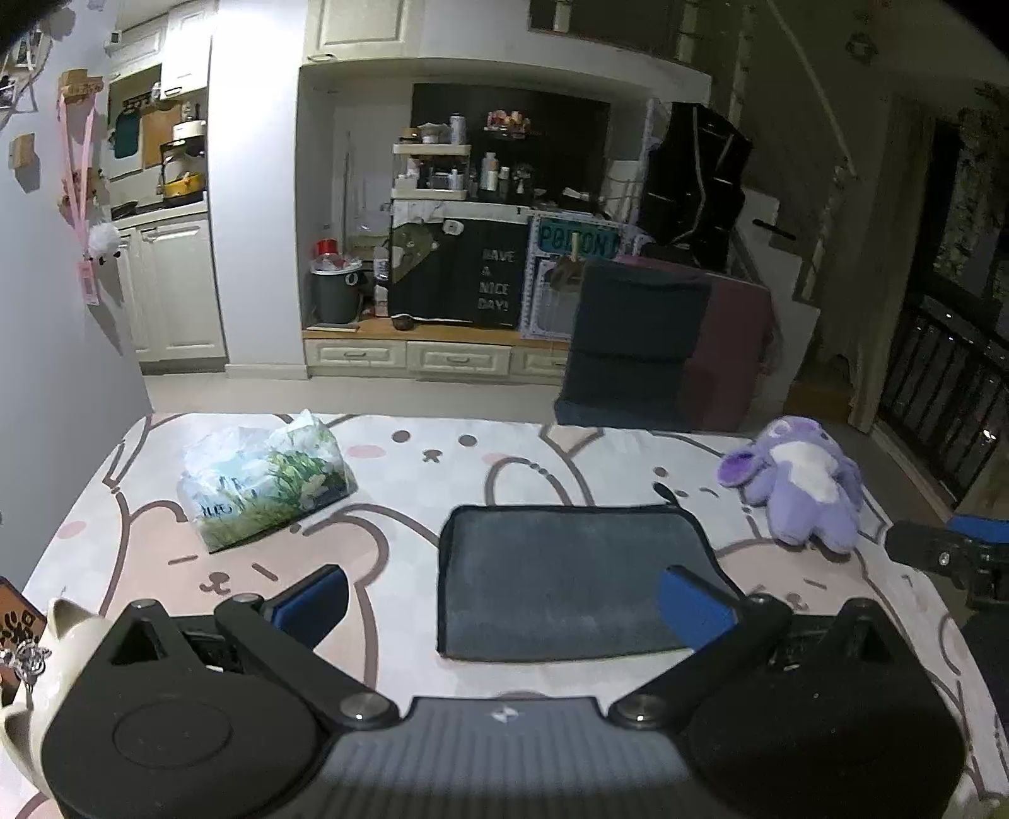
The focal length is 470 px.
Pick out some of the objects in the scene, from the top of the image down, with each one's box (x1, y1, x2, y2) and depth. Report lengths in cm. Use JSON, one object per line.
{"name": "yellow pot", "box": [164, 173, 206, 198], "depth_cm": 153.0}
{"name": "red container", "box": [315, 238, 339, 258], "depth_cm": 198.3}
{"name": "dark gray chair", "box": [554, 261, 710, 431], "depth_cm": 122.0}
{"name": "black trash bin", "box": [313, 262, 363, 324], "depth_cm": 200.8}
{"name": "purple plush toy", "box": [718, 416, 863, 553], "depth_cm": 52.1}
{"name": "gray cloth mat", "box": [438, 506, 738, 662], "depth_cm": 43.3}

